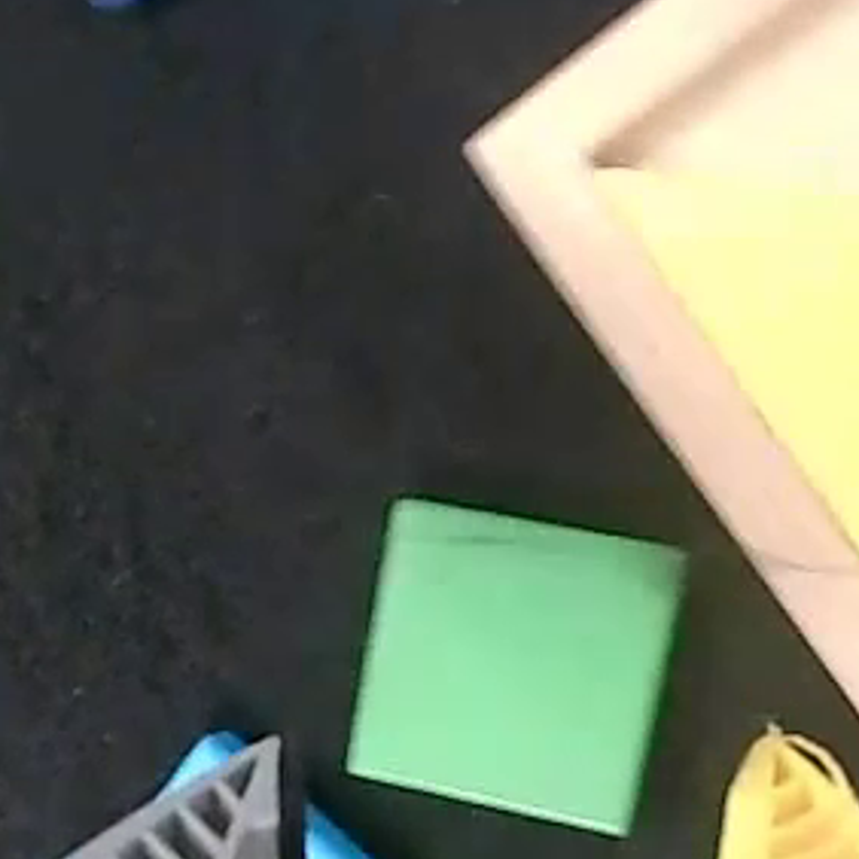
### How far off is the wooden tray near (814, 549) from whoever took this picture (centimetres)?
Somewhere near 16.0 cm.

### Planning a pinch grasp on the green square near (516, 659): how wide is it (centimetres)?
It's about 3.6 cm across.

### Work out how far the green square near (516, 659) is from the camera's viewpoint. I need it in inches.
Close to 6.5 in.

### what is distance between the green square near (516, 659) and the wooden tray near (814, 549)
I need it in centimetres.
About 3.7 cm.

